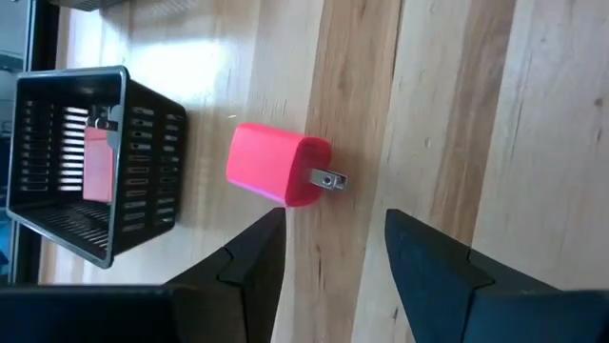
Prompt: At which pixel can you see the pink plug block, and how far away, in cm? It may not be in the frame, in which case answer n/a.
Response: (278, 165), 13.8 cm

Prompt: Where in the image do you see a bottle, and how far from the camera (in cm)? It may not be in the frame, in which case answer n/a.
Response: n/a

